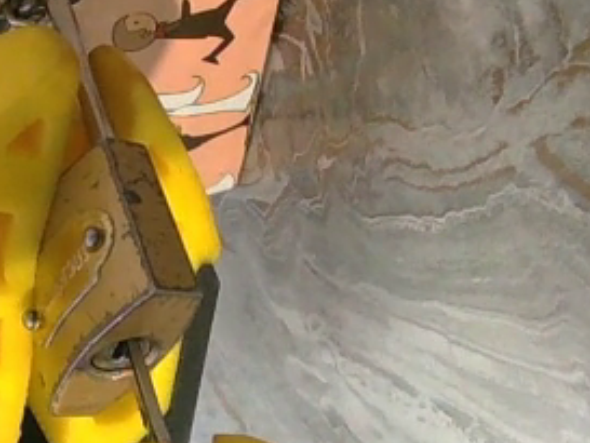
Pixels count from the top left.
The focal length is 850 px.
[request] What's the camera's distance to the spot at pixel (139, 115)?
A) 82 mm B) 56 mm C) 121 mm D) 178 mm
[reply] C
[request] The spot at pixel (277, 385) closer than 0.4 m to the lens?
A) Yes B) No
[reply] A
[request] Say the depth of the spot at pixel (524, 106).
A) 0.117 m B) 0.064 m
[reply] A
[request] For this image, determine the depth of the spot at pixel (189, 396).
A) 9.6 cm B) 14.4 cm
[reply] B
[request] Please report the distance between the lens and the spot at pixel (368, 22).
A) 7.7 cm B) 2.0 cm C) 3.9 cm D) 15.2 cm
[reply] D
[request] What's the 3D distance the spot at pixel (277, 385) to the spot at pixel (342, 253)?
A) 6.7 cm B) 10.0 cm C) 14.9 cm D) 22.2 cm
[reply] B
